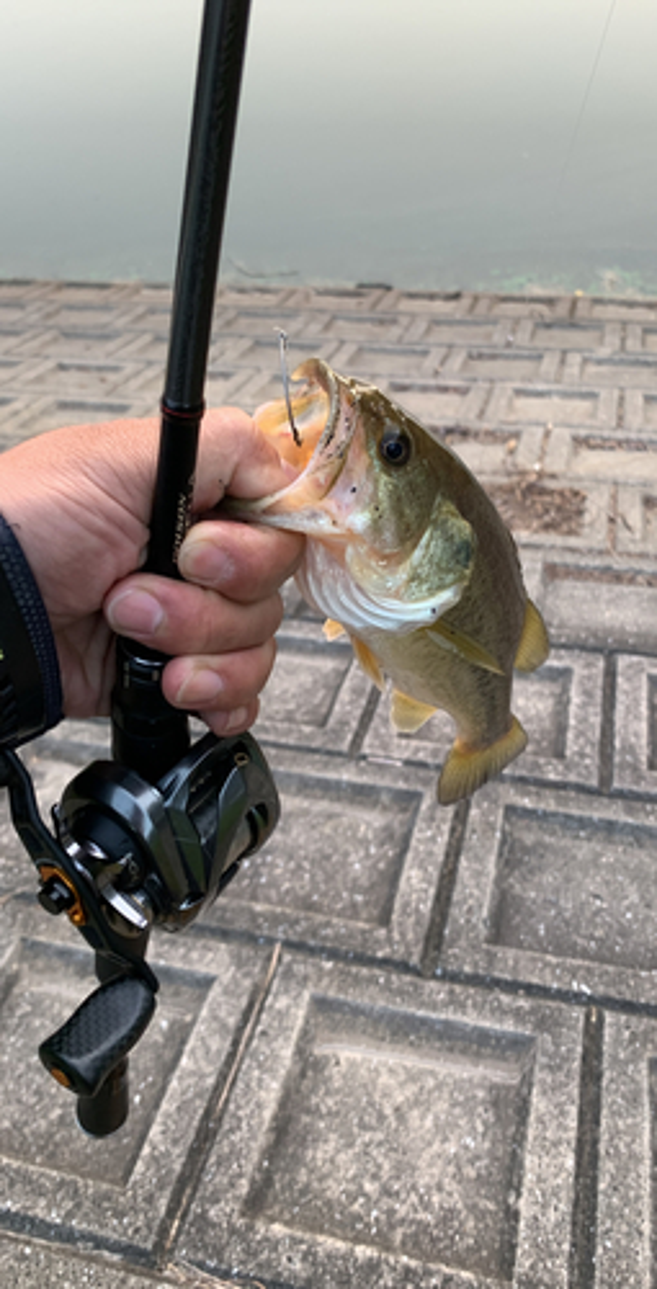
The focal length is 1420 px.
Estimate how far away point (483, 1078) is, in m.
0.898
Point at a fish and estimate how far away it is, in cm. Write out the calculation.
Position in the image: (405, 565)
Endpoints: (302, 364), (508, 761)
Size in pixels = √((508 - 302)² + (761 - 364)²) = 447 px
Physical size ≈ 20.0 cm
Distance from the camera = focal length · physical size / size in pixels = 1420 · 20.0 / 447 = 63.5 cm
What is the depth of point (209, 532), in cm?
61.8
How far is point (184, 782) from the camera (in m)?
0.639
